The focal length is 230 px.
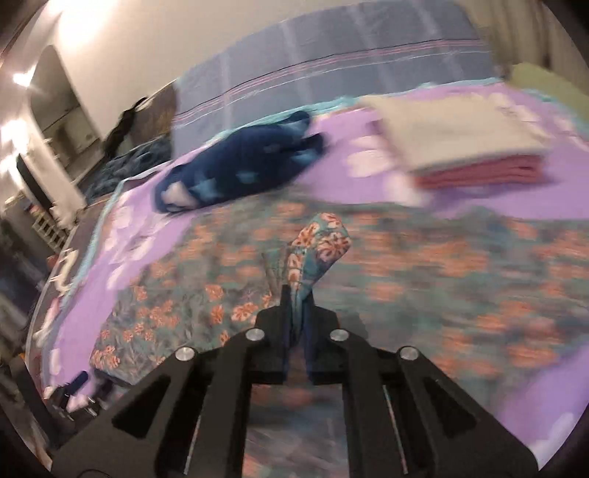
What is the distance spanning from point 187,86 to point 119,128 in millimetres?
549

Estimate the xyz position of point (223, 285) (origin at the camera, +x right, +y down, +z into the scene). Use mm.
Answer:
(-74, 54, 224)

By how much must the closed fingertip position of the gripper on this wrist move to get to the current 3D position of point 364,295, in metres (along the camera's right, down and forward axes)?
(0.056, 0.013, 0.042)

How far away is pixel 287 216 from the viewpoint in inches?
9.78

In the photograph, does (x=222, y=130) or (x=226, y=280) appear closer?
(x=226, y=280)

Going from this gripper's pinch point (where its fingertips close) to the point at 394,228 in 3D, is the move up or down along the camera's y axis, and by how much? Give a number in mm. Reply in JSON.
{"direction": "up", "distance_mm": 41}

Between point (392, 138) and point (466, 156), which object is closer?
point (466, 156)

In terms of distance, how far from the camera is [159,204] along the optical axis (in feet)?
1.42

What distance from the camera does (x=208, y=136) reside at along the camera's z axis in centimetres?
79.6

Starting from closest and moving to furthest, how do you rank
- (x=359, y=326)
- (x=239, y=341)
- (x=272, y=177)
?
1. (x=239, y=341)
2. (x=359, y=326)
3. (x=272, y=177)

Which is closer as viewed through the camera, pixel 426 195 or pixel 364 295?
pixel 364 295

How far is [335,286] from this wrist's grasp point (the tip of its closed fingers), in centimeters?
6.7

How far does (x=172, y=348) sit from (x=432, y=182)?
31.9 centimetres

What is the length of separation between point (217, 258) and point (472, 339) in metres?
0.26

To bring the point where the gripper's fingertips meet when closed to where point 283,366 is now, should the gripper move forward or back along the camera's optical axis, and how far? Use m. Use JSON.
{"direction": "back", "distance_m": 0.065}

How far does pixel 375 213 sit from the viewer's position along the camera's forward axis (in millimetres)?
210

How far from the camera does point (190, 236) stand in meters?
0.30

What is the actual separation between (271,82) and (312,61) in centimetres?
18.2

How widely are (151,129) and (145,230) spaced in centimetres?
84.5

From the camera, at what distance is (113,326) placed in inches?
9.33

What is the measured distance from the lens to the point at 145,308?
0.24 meters

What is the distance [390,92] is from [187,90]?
88.9 cm

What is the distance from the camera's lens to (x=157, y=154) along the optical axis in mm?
895

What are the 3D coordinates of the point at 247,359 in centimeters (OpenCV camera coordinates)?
(-1.5, 4.1, 6.5)

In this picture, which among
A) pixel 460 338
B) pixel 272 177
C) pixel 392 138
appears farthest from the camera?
pixel 272 177

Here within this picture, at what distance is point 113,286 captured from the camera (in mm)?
353

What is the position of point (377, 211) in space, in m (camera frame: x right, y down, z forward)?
(0.081, -0.021, 0.210)
